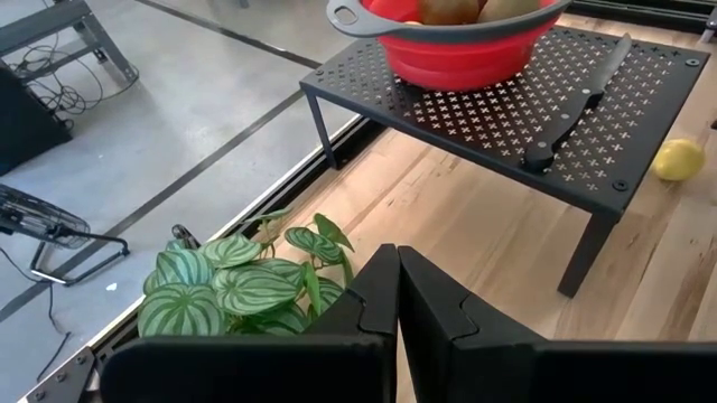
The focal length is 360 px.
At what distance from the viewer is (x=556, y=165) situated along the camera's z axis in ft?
0.875

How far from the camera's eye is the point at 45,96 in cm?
232.3

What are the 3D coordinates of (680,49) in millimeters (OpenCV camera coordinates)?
(292, -141, 328)

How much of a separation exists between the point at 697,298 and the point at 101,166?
251.9 cm

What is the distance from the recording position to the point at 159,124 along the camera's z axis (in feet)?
7.379

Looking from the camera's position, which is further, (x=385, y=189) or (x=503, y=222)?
(x=385, y=189)

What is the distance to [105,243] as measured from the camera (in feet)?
5.375

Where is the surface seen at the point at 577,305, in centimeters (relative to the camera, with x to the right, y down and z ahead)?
(20.1, 9.3, 33.3)

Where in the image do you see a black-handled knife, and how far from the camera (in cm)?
(571, 106), 29.1 cm

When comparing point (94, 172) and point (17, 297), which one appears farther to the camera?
point (94, 172)

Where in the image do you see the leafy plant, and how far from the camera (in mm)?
[236, 281], 251 mm

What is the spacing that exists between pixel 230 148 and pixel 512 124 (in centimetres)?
189.0

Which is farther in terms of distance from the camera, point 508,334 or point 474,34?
point 474,34

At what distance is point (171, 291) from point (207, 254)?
45 mm

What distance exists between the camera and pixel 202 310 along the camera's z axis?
0.230 m

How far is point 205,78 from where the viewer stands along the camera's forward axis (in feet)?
8.249

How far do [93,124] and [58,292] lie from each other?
132.1 cm

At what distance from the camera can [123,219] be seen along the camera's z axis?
1.748 meters

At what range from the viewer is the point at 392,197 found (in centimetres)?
44.7
